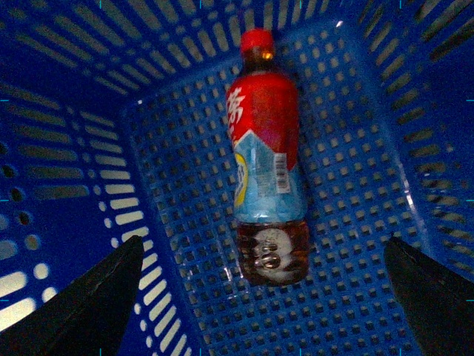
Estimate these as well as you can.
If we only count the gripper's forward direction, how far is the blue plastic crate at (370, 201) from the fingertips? 6.6 inches
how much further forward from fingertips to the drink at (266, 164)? 5.8 inches
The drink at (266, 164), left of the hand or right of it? right
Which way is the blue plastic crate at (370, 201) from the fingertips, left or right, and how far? right: 4.9 inches
